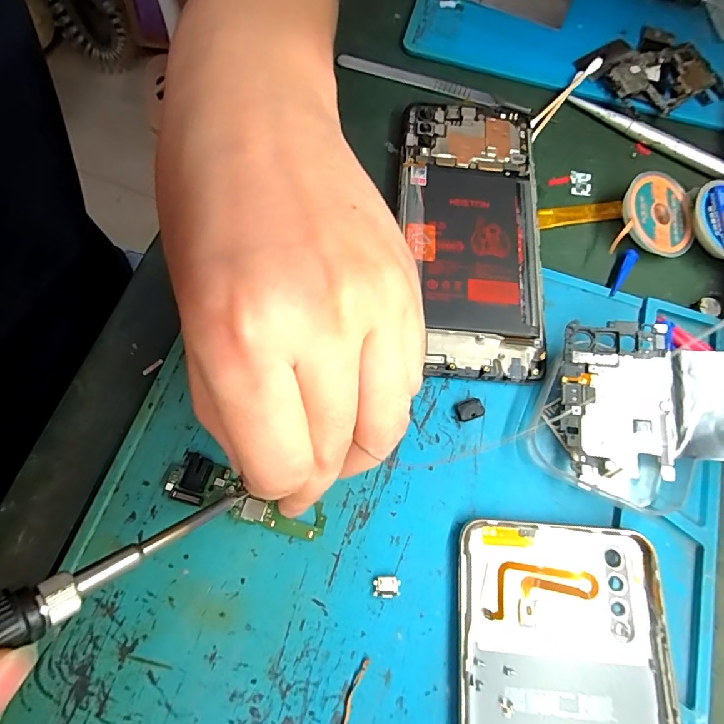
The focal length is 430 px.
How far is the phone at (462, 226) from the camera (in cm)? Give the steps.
Opposite edges: (462, 105), (476, 378)
Real size across the line of sight ~ 14.2 cm
Size in the image = sqrt((476 - 462)**2 + (378 - 105)**2) = 273 px
Depth = focal length * real size / size in the image = 430 * 14.2 / 273 = 22.4 cm
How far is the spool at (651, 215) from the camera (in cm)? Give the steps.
Opposite edges: (654, 171), (654, 255)
Real size across the line of sight ~ 4.4 cm
Size in the image = 255 - 171 = 84 px
Depth = focal length * real size / size in the image = 430 * 4.4 / 84 = 22.5 cm
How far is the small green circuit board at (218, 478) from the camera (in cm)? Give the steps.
Opposite edges: (166, 470), (325, 521)
Real size across the line of sight ~ 6.9 cm
Size in the image = sqrt((325 - 166)**2 + (521 - 470)**2) = 167 px
Depth = focal length * real size / size in the image = 430 * 6.9 / 167 = 17.8 cm
